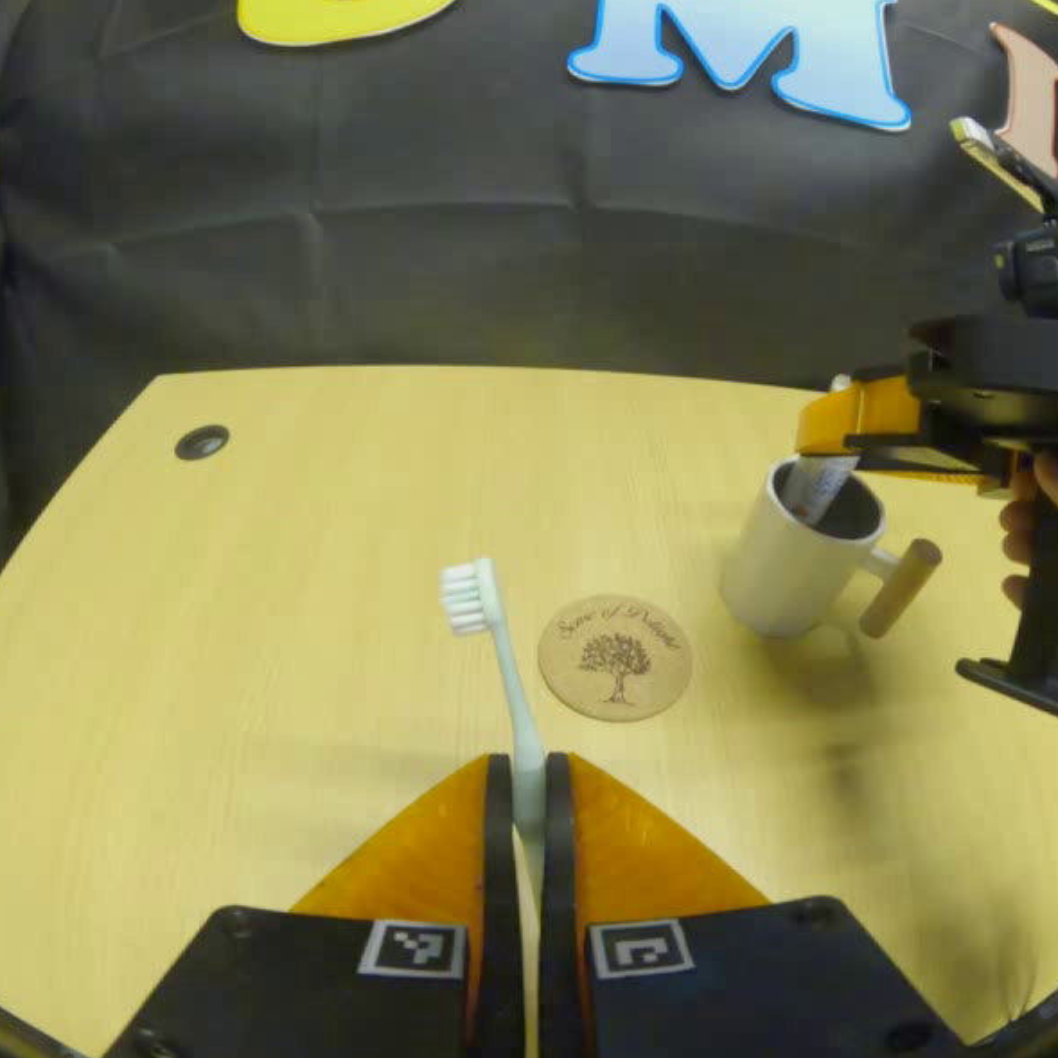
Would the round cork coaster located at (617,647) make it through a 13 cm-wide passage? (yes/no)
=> yes
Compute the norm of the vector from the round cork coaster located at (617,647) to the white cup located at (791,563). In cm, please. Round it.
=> 12 cm
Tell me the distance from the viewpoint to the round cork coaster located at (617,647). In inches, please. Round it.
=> 14 in
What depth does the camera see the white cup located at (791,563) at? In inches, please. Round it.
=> 13 in
